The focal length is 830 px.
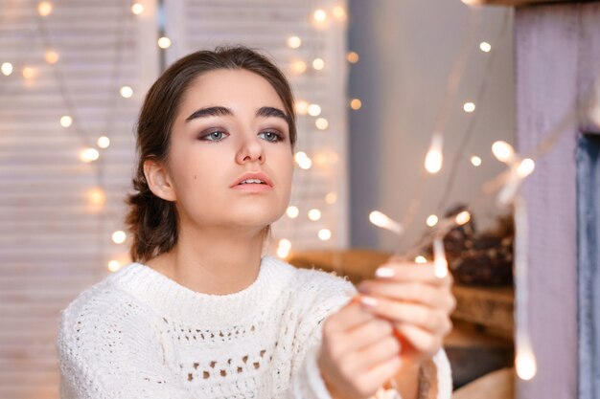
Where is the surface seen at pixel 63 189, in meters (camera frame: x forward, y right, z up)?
(2.61, -0.75, 0.03)

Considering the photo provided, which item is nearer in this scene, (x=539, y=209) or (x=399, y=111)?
(x=539, y=209)

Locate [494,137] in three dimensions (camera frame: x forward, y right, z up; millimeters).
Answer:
(2086, 490, 157)

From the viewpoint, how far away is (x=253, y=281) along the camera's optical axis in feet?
4.66

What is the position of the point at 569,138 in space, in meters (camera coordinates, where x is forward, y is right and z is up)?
(1.29, 0.42, 0.10)

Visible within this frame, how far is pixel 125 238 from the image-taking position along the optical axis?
2561 millimetres

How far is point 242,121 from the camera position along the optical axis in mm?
1287

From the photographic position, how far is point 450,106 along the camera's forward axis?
2305 millimetres

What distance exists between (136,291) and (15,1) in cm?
158

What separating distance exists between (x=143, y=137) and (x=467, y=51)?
108 cm

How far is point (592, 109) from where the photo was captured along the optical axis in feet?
3.94

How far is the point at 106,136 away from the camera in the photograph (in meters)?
2.59

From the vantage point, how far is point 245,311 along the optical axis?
1.37 m

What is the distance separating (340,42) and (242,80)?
4.33 feet

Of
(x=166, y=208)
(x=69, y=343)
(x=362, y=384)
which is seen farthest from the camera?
(x=166, y=208)

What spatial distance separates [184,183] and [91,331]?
0.87 ft

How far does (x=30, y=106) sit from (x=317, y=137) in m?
0.92

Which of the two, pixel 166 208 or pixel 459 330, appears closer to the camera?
pixel 166 208

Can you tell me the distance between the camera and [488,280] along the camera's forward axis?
1709 mm

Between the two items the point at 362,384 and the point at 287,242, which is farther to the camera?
the point at 287,242

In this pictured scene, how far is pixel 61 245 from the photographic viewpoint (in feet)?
8.60

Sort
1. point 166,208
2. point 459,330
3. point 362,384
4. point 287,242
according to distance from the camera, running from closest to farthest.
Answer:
1. point 362,384
2. point 166,208
3. point 459,330
4. point 287,242

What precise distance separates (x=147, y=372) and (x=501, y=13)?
137 cm
